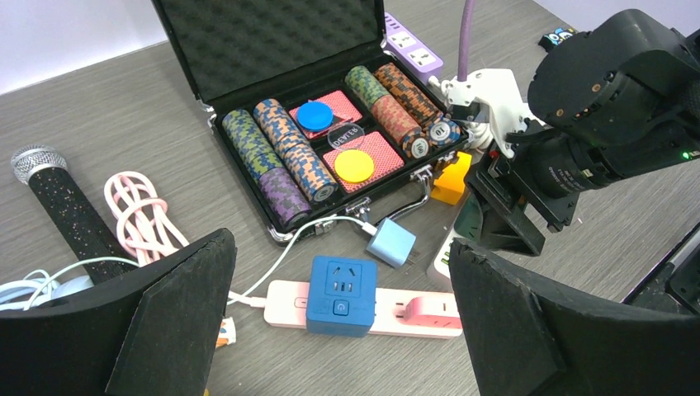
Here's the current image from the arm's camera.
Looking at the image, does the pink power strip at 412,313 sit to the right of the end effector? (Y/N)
Y
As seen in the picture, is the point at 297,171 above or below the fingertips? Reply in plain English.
The point at 297,171 appears above the fingertips in the picture.
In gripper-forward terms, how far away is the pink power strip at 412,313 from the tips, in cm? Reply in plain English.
4.7 centimetres from the fingertips.
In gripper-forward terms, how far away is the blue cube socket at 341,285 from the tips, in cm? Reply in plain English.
I'd say 6.4 centimetres.
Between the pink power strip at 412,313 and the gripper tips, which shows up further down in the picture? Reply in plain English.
In the picture, the pink power strip at 412,313 appears further down.
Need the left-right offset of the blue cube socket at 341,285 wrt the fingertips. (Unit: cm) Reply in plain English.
Roughly 0.4 centimetres to the left for the blue cube socket at 341,285.
